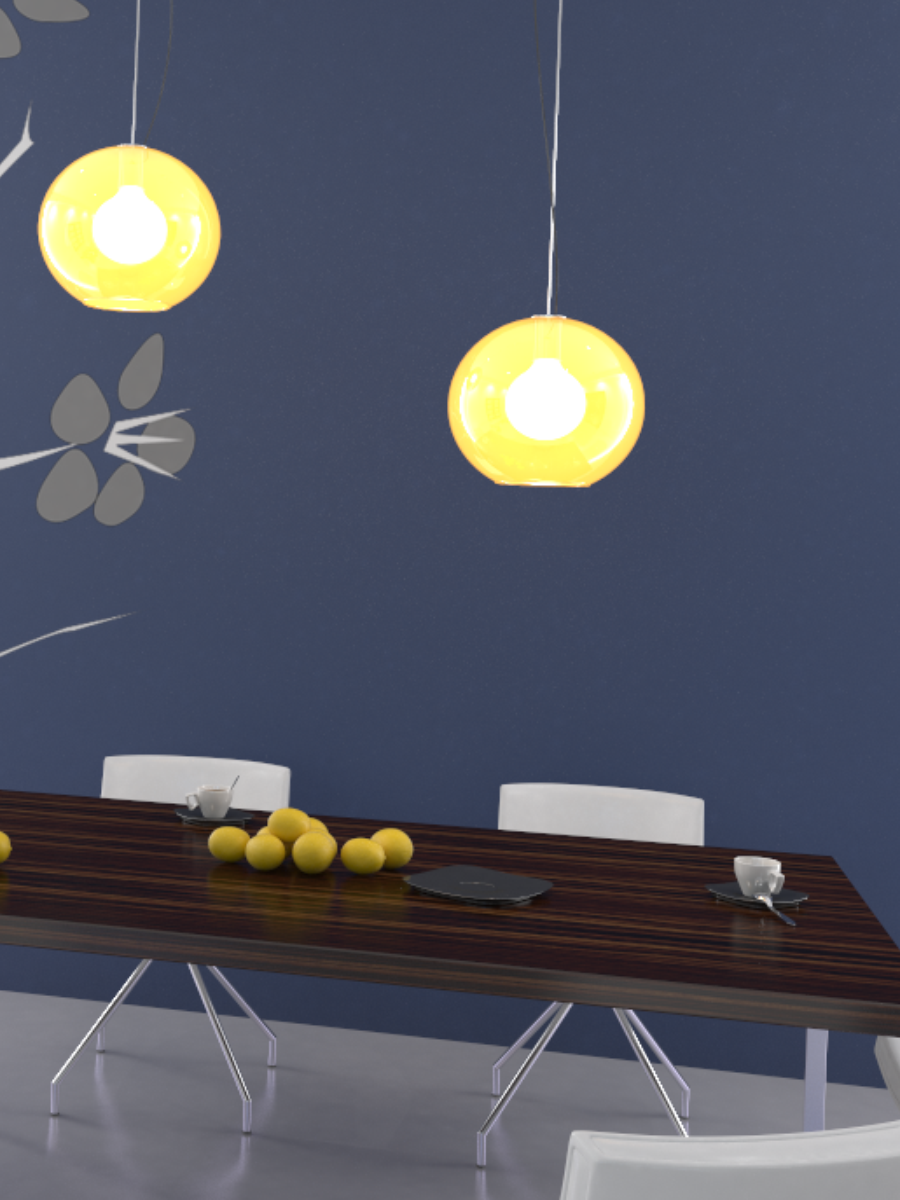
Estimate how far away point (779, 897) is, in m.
2.815
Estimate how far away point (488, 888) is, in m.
2.804
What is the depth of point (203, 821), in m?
3.393
